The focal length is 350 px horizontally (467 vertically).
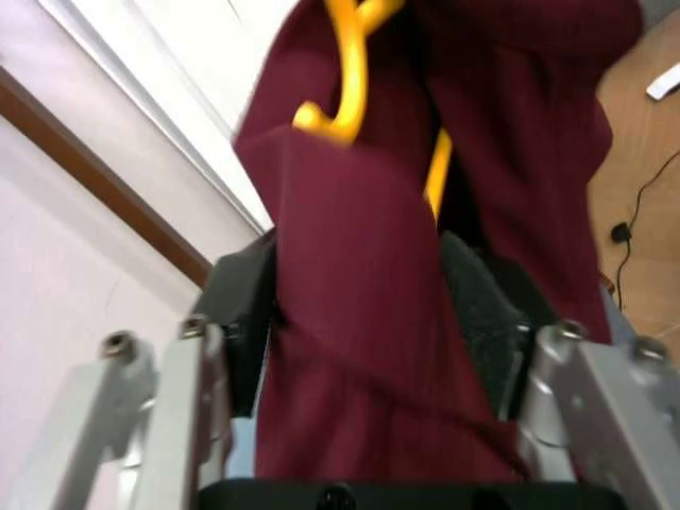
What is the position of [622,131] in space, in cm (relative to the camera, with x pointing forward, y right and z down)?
(116.7, 97.1, -32.6)

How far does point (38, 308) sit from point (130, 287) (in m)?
0.176

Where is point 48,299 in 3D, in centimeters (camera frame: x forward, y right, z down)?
(57.7, -49.5, 5.2)

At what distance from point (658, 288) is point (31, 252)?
143.9 cm

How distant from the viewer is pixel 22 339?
1.719ft

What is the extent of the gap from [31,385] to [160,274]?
0.328m

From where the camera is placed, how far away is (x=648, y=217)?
1010 millimetres

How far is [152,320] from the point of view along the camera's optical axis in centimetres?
74.1

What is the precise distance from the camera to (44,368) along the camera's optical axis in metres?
0.532

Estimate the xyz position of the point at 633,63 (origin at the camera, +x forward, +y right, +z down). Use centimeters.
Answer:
(124.3, 107.6, -53.3)

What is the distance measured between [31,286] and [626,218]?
1.477m

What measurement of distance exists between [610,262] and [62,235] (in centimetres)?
138.8

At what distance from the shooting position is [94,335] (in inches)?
24.37

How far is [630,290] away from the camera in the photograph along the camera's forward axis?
95.8cm

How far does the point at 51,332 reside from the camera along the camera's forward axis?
1.850ft

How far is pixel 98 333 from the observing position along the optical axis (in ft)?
2.062

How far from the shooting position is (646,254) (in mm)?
974
